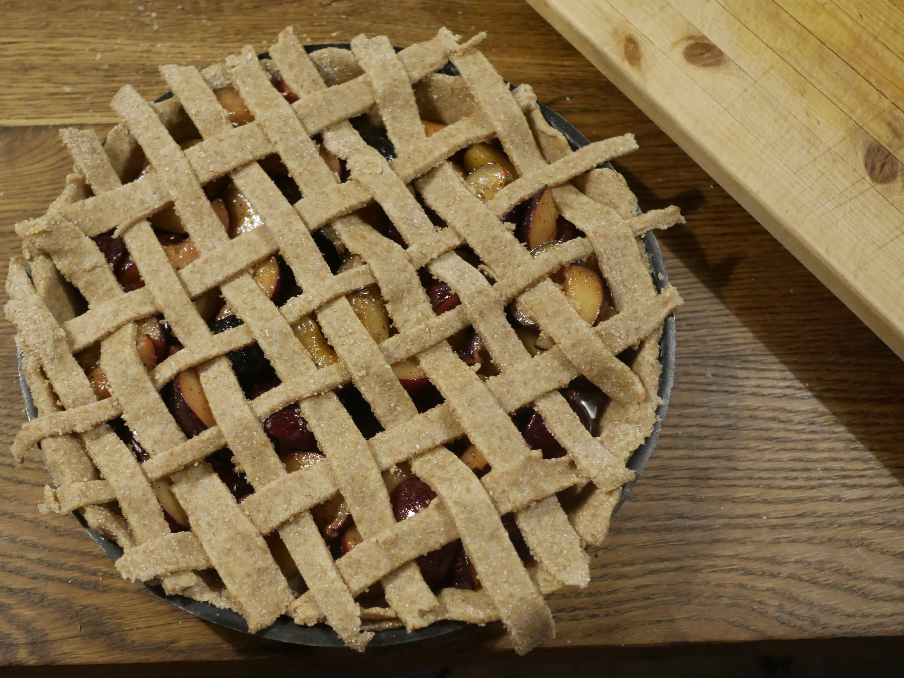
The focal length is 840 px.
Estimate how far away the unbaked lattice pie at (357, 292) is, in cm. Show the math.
Opposite edges: (5, 305), (679, 305)
Real span ~ 27.8 cm
Apparent span = 679 - 5 = 674 px
Depth = focal length * real span / apparent span = 840 * 27.8 / 674 = 34.6 cm
